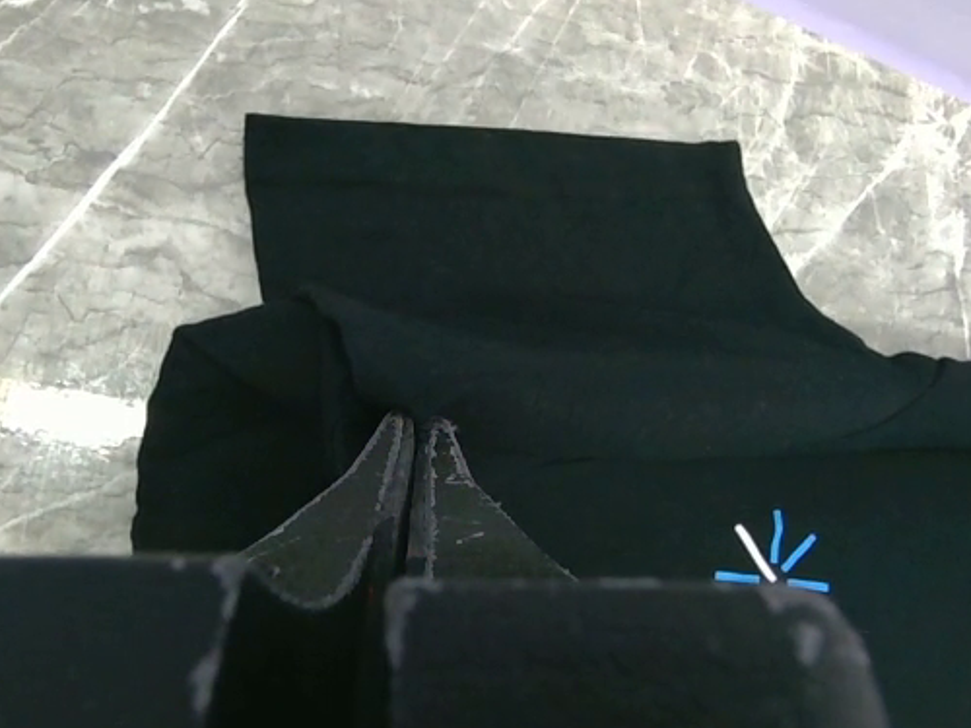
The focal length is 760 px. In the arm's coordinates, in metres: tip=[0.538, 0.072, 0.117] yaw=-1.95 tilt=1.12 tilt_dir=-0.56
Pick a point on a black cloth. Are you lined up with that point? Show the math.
Black cloth: at (585, 299)
Where the gripper would land if lowered vertically: (339, 454)
Gap right in the picture: about 0.088 m
Gap up in the picture: about 0.059 m
Picture right, in the arm's axes = (cos(yaw), sin(yaw)) = (cos(-1.95), sin(-1.95)) = (-0.370, -0.929)
Picture up, in the arm's axes = (-sin(yaw), cos(yaw)) = (0.929, -0.370)
Move = gap right * picture right + gap up * picture up = 0.088 * (-0.370, -0.929) + 0.059 * (0.929, -0.370) = (0.022, -0.104) m
New position = tip + move = (0.538, 0.072) + (0.022, -0.104) = (0.560, -0.032) m
Length of the move = sqrt(0.022^2 + (-0.104)^2) = 0.106 m
Lined up (within 0.02 m)? 0.106 >= 0.02, so no
